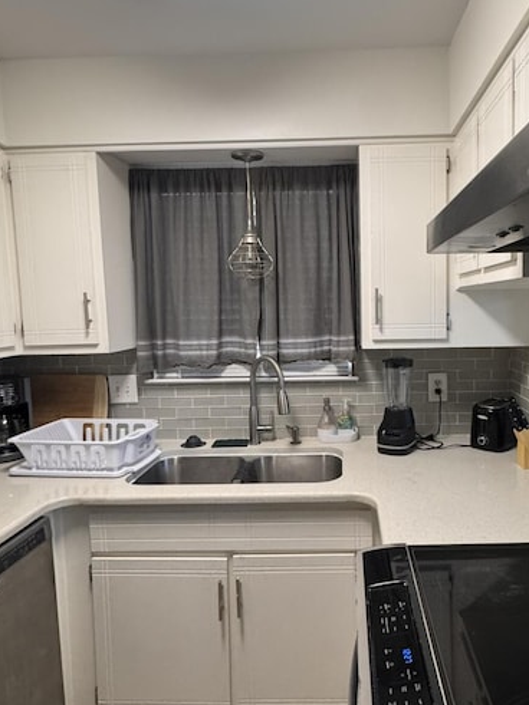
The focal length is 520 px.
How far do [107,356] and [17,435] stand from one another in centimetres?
48

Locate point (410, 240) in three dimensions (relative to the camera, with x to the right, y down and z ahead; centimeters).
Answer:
(58, -44, 197)

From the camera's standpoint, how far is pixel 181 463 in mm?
2317

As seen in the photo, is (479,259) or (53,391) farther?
(53,391)

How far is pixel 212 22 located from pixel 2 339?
1.38 m

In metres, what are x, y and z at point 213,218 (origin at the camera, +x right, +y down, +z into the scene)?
(-0.21, -0.61, 2.43)

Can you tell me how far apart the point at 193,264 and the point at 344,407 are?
950 millimetres

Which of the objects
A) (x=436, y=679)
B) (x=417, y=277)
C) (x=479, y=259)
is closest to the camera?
(x=436, y=679)

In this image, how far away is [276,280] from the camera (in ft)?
7.92

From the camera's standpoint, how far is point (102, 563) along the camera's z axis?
6.28 ft

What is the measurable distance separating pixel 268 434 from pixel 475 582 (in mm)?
1351

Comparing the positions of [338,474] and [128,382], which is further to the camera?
[128,382]

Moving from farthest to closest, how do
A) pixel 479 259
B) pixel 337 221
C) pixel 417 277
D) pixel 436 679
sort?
pixel 337 221, pixel 417 277, pixel 479 259, pixel 436 679

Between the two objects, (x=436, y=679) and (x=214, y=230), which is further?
(x=214, y=230)

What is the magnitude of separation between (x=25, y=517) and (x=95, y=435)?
63 cm

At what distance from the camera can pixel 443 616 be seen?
102 centimetres

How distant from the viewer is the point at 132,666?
1921 mm

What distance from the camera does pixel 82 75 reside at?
2112 mm

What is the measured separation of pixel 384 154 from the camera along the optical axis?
1959 mm

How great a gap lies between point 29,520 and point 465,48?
2.05m

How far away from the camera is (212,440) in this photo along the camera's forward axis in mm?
2438

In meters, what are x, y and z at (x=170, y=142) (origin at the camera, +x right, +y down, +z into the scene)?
(-0.35, -0.82, 2.09)

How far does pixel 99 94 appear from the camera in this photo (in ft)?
6.93
